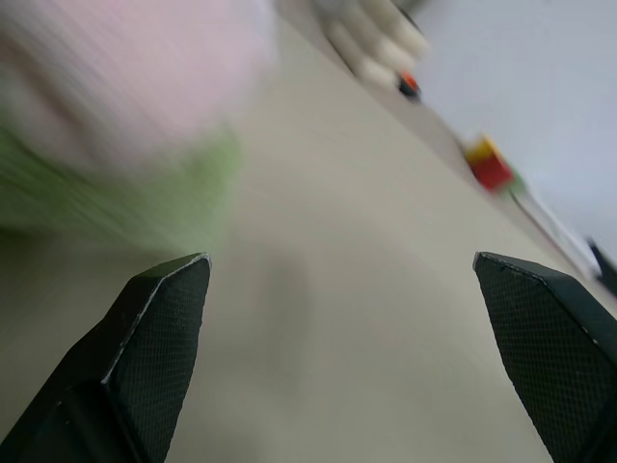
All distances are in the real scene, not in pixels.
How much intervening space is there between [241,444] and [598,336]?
0.076m

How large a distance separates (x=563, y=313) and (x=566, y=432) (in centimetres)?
2.1

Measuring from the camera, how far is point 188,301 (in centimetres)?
8.5

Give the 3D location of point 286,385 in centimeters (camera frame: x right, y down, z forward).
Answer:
(-0.7, 4.9, 12.2)

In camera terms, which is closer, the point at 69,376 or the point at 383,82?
the point at 69,376

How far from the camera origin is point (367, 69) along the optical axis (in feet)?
1.500

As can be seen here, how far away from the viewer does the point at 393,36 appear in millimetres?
430

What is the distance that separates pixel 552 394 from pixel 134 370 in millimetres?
76

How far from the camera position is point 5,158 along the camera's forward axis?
75 mm

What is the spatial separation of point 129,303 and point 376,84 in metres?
0.489

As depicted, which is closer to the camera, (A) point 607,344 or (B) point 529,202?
(A) point 607,344

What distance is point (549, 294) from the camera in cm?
7.2

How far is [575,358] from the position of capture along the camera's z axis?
0.065 metres

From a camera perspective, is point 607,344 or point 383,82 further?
point 383,82

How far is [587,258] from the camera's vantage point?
0.684 m

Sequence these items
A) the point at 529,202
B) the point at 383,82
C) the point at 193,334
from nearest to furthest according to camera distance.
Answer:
the point at 193,334 → the point at 383,82 → the point at 529,202

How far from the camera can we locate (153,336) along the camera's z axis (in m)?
0.068

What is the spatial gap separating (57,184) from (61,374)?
4.3 centimetres

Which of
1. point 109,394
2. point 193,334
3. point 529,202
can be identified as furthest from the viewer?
point 529,202

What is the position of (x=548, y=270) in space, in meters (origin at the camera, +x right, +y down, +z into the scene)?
(0.051, 0.008, 0.080)

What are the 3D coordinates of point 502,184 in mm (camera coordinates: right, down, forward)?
(301, -76, 582)

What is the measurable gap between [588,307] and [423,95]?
2.105 ft

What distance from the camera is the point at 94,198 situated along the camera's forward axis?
3.36 inches
